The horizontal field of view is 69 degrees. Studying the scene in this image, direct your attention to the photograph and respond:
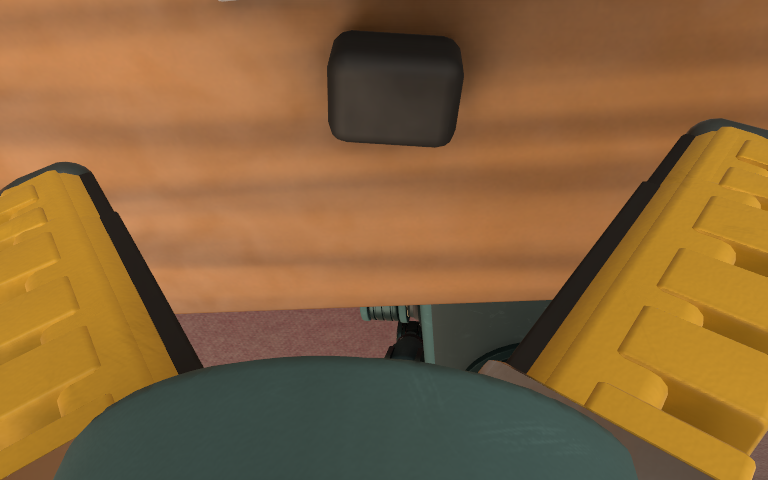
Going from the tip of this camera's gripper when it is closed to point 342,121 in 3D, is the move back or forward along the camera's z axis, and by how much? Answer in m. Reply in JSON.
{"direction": "forward", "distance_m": 0.049}

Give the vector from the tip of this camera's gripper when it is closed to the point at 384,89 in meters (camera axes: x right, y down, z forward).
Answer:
(0.001, -0.035, 0.041)

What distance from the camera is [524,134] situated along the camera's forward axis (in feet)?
0.640

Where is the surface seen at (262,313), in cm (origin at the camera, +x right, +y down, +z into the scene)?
(-31.8, 19.3, 145.7)

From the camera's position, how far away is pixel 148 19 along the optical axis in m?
0.173

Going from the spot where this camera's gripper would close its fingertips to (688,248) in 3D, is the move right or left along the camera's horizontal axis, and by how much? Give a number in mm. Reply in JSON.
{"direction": "right", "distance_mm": 42}

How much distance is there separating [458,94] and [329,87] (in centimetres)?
3.8

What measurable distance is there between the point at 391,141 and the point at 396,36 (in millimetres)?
31

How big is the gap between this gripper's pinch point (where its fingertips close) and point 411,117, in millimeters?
56

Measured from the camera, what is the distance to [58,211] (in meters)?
0.098

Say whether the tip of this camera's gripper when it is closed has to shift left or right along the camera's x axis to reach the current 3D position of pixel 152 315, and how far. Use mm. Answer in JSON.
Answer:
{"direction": "left", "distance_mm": 33}

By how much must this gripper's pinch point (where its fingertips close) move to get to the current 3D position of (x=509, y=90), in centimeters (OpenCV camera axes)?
(4.2, -4.1, 6.6)

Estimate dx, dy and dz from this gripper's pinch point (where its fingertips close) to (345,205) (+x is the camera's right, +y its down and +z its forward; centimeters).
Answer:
(-1.4, -0.6, 10.2)

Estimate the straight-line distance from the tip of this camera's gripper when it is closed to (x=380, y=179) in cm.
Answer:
9.4

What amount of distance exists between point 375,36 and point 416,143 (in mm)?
34

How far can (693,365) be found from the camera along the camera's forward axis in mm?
62

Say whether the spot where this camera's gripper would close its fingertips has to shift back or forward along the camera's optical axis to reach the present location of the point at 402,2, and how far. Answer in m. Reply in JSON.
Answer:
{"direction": "forward", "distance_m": 0.048}

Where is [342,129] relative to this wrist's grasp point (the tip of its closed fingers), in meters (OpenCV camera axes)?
(-0.012, -0.026, 0.051)

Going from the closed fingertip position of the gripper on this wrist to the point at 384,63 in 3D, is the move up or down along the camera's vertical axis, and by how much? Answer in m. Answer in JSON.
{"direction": "up", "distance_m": 0.042}

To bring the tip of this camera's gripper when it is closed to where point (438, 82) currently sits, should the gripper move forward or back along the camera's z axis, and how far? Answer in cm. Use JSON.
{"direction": "forward", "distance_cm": 3.9}
